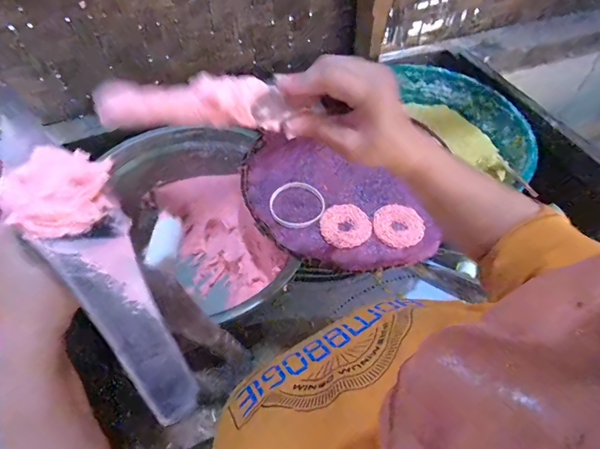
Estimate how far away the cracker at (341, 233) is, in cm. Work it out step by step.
Opposite edges: (319, 225), (372, 225)
Real size ~ 8.5 cm
Size in pixels = 372 - 319 = 53 px
Focal length ~ 370 px
Distance from the camera = focal length * real size / size in pixels = 370 * 8.5 / 53 = 59.3 cm
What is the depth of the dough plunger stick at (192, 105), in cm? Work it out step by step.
Opposite edges: (94, 105), (289, 108)
Real size ~ 13.5 cm
Size in pixels = sqrt((289 - 94)**2 + (108 - 105)**2) = 195 px
Distance from the camera = focal length * real size / size in pixels = 370 * 13.5 / 195 = 25.6 cm
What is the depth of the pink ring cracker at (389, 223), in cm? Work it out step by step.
Opposite edges: (372, 226), (425, 226)
Real size ~ 8.4 cm
Size in pixels = 425 - 372 = 53 px
Distance from the camera = focal length * real size / size in pixels = 370 * 8.4 / 53 = 58.6 cm
